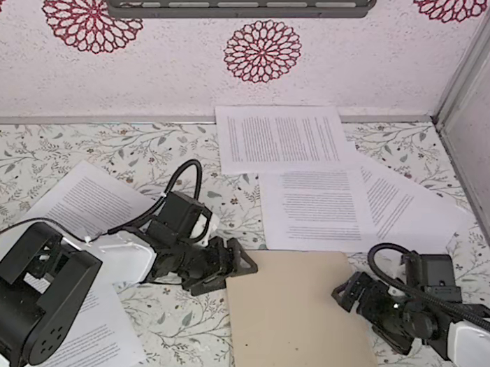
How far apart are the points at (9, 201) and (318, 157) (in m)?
0.680
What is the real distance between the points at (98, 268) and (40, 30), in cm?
69.4
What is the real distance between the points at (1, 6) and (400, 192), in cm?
91.5
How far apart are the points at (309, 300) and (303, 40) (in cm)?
55.7
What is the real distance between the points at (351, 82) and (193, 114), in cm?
37.9
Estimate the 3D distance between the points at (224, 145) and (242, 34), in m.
0.250
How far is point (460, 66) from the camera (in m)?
1.158
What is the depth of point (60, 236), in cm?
58.1
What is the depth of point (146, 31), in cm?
110.4
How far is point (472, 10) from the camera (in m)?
1.069
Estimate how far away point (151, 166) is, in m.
1.151
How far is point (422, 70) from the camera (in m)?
1.177
